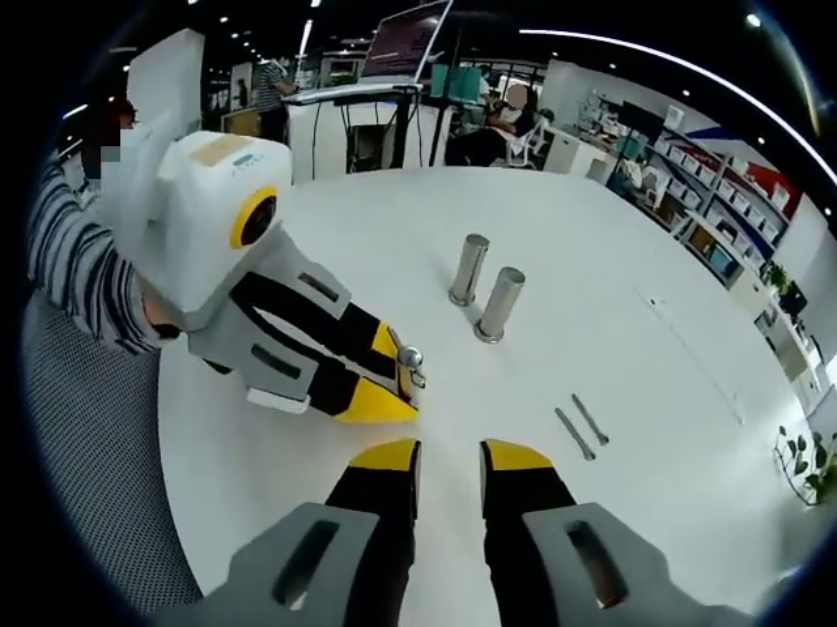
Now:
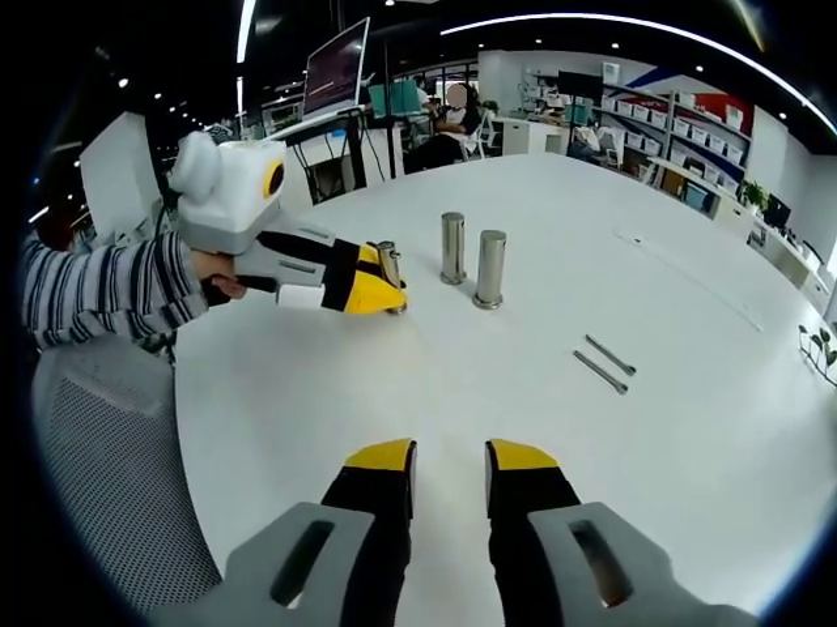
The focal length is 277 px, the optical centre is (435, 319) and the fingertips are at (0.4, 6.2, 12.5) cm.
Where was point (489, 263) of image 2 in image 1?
[501, 301]
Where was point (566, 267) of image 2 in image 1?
[576, 315]
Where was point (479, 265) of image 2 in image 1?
[490, 297]
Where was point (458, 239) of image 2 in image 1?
[476, 264]
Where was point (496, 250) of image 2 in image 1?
[511, 292]
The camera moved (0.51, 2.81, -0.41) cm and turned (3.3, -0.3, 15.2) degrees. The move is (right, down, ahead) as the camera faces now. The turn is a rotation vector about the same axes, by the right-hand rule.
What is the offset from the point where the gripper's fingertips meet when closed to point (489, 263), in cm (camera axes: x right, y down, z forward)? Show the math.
Same point in image 1: (501, 301)
Lens distortion: small
With the camera's turn undone = (501, 301) rotated by (-3.3, 0.3, -15.2) degrees = (497, 300)
Shift in y = 300 - 263 = 37 px
Pixels from centre = 300 - 319 = -19 px
Depth = (focal length * move down - pixels from centre * move ahead) / shift = (277 * 2.81 - (-19) * (-0.41)) / 37 = (778.37 - 7.79) / 37 = 770.58 / 37 = 20.8 cm
Right of the camera ≈ 4.2 cm
Down from the camera ≈ -4.3 cm
From the fingertips = (right, down, depth) - fingertips = (4.2, -4.3, 20.8) - (0.4, 6.2, 12.5) = (3.8, -10.5, 8.3) cm
Would the fingertips close on that exact spot? no
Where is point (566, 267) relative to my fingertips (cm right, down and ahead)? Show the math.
Same point in image 1: (576, 315)
Lens distortion: small
With the camera's turn undone = (576, 315) rotated by (-3.3, 0.3, -15.2) degrees = (573, 294)
Shift in y = 294 - 267 = 27 px
Pixels from centre = 294 - 319 = -25 px
Depth = (focal length * move down - pixels from centre * move ahead) / shift = (277 * 2.81 - (-25) * (-0.41)) / 27 = (778.37 - 10.25) / 27 = 768.12 / 27 = 28.4 cm
Right of the camera ≈ 14.8 cm
Down from the camera ≈ -5.9 cm
From the fingertips = (right, down, depth) - fingertips = (14.8, -5.9, 28.4) - (0.4, 6.2, 12.5) = (14.4, -12.1, 15.9) cm
Would the fingertips close on that exact spot? no
